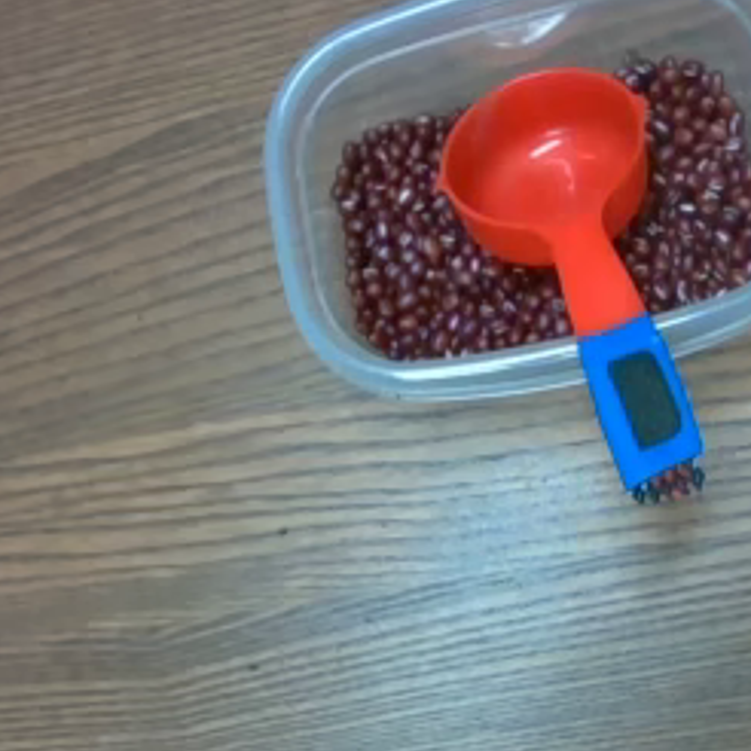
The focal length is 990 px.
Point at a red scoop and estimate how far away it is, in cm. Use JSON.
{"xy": [544, 166], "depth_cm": 33.1}
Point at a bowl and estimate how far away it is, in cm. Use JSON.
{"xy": [435, 50], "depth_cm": 30.3}
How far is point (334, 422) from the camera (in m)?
0.37
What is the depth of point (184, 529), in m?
0.37
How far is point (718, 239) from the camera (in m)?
0.31
